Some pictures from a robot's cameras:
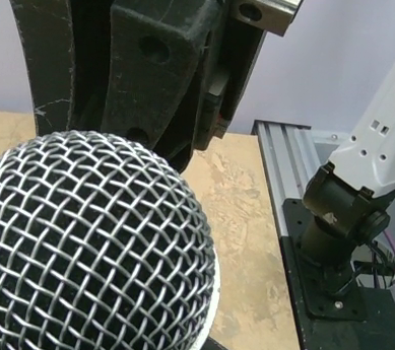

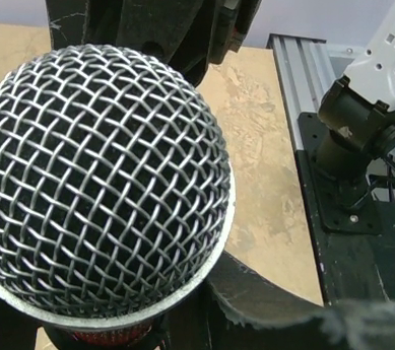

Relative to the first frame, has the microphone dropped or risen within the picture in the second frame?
risen

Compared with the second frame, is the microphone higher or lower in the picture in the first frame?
lower

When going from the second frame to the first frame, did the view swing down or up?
up

